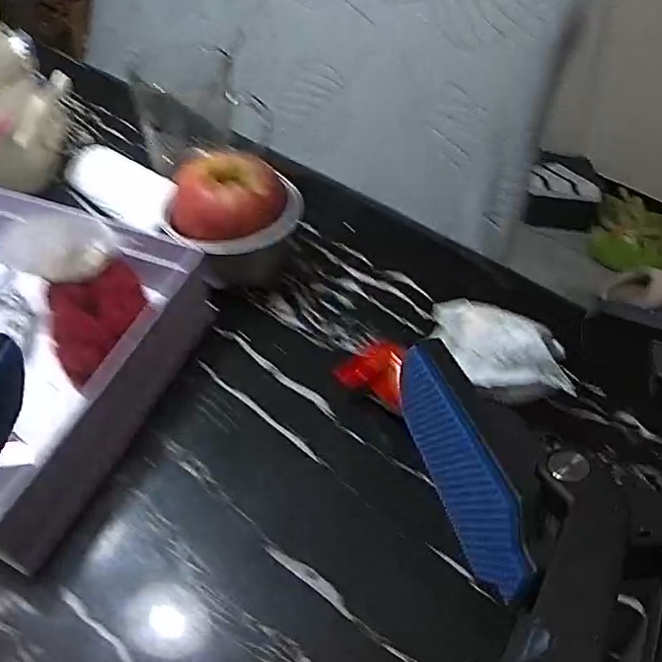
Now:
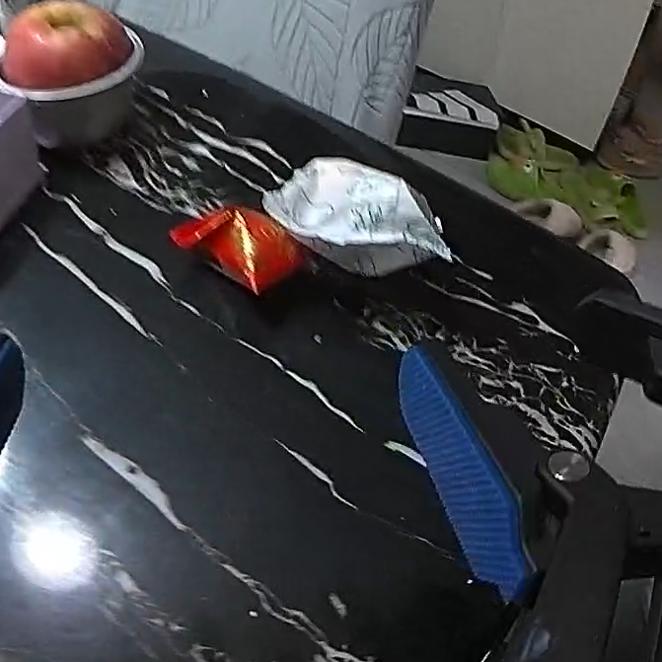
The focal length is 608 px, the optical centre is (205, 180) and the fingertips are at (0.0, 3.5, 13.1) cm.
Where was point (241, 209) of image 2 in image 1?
[394, 348]
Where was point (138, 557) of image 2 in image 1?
[317, 645]
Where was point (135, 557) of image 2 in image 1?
[314, 645]
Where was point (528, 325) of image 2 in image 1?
[632, 433]
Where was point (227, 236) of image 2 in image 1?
[385, 374]
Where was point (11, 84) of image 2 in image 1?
[183, 235]
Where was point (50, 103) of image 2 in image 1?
[223, 256]
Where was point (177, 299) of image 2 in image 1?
[343, 429]
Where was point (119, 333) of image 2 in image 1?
[293, 459]
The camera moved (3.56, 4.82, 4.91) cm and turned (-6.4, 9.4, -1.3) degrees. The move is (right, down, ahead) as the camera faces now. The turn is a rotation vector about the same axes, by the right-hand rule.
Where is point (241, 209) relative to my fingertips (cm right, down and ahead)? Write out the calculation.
In image 1: (394, 348)
Lens distortion: too large to triangulate
Depth by eye ≈ 30.4 cm
Right of the camera = (x - centre x) · depth / focal length = (241 - 205) · 30.4 / 608 = 1.8 cm
Down from the camera = (y - centre y) · depth / focal length = (209 - 180) · 30.4 / 608 = 1.4 cm
Offset = (right, down, depth) - fingertips = (1.8, 1.4, 30.4) - (0.0, 3.5, 13.1) = (1.8, -2.1, 17.3) cm
Between the fingers? no
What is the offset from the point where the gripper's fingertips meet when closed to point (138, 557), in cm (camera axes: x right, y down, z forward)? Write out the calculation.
In image 1: (317, 645)
Lens distortion: too large to triangulate
Depth by eye ≈ 20.3 cm
Right of the camera ≈ -2.6 cm
Down from the camera ≈ 14.7 cm
Offset = (right, down, depth) - fingertips = (-2.6, 14.7, 20.3) - (0.0, 3.5, 13.1) = (-2.6, 11.2, 7.2) cm
Between the fingers? no
